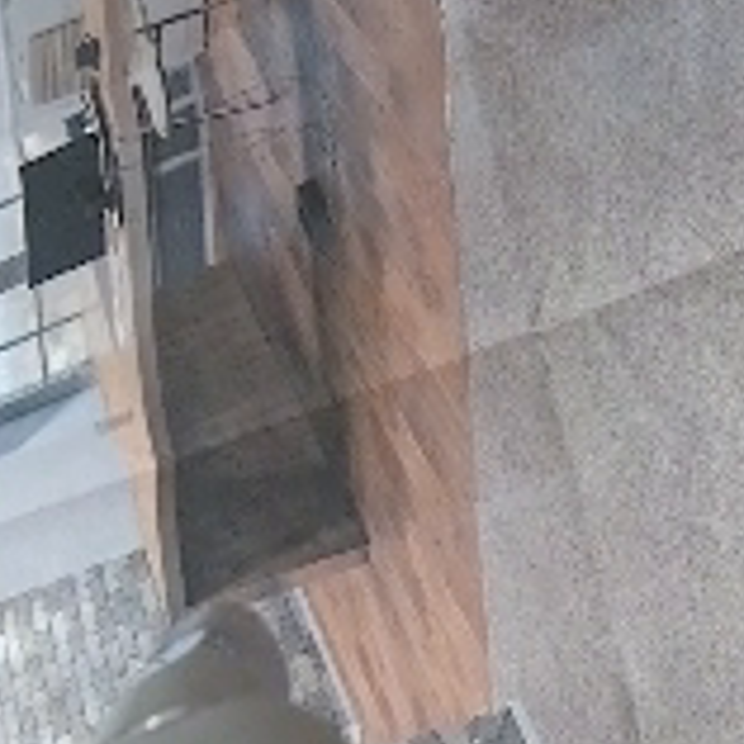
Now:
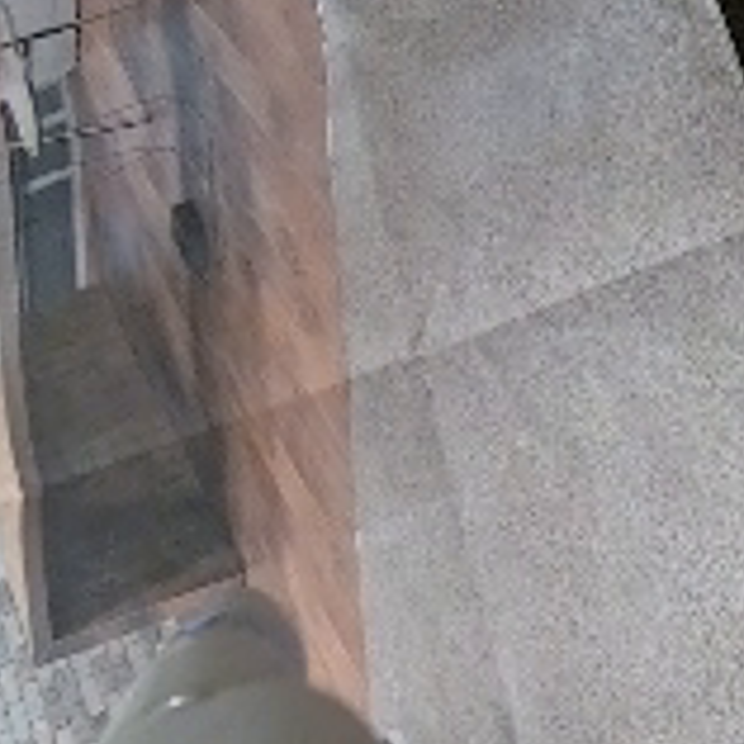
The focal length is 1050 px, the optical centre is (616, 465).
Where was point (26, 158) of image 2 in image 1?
[157, 141]
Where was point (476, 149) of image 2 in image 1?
[594, 125]
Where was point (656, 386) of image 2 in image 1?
out of view
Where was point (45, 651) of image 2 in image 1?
[178, 617]
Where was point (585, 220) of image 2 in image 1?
[704, 195]
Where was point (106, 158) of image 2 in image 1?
[233, 139]
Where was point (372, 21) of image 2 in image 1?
out of view
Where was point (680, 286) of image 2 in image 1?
out of view
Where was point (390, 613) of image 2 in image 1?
[510, 586]
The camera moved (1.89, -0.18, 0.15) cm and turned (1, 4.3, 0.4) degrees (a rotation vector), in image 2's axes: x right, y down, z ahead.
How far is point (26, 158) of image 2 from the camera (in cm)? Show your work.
Same point in image 1: (157, 141)
Lens distortion: small, but non-square pixels can throw off triangulation
Depth by eye ≈ 59.8 cm
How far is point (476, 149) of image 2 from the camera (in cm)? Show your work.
Same point in image 1: (594, 125)
Lens distortion: small, but non-square pixels can throw off triangulation
Depth by eye ≈ 54.5 cm
